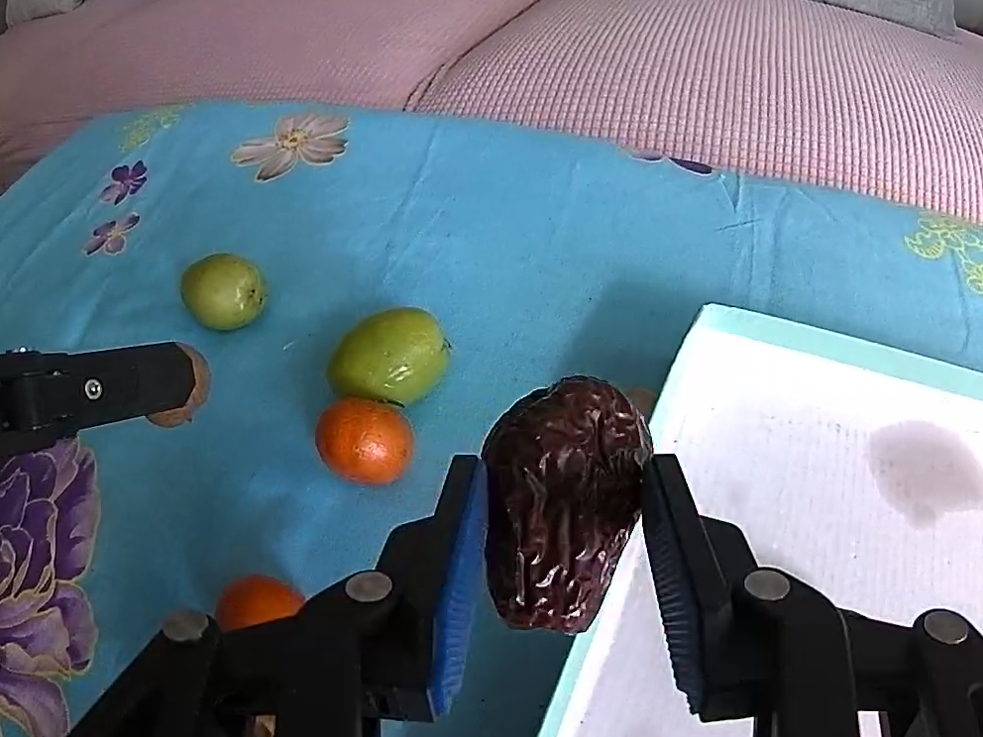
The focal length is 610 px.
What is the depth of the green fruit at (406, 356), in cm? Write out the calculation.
Physical span: about 4.4 cm
Edge pixels: (337, 346), (447, 362)
Span in pixels = sqrt((447 - 337)^2 + (362 - 346)^2) = 111 px
Depth = focal length * physical span / span in pixels = 610 * 4.4 / 111 = 24.2 cm
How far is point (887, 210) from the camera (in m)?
0.328
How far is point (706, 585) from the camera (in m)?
0.079
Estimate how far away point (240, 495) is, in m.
0.206
